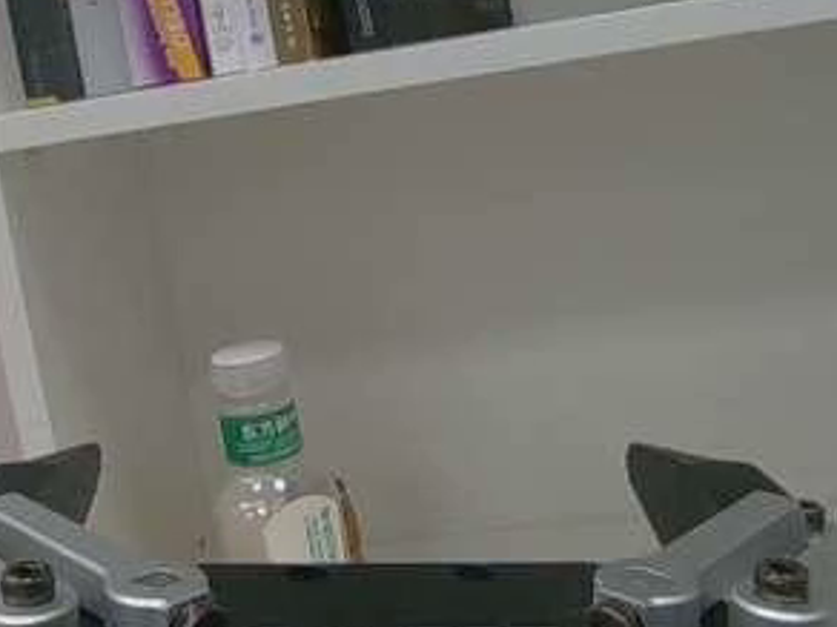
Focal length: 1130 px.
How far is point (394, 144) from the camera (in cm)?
76.4
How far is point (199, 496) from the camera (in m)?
0.809
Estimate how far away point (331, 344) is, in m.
0.793
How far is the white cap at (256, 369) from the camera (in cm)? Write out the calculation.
Physical span ~ 3.7 cm
Edge pixels: (214, 374), (285, 366)
Span in the image = sqrt((285 - 214)**2 + (374 - 366)**2) = 71 px
Depth = focal length * physical span / span in the image = 1130 * 3.7 / 71 = 58.9 cm
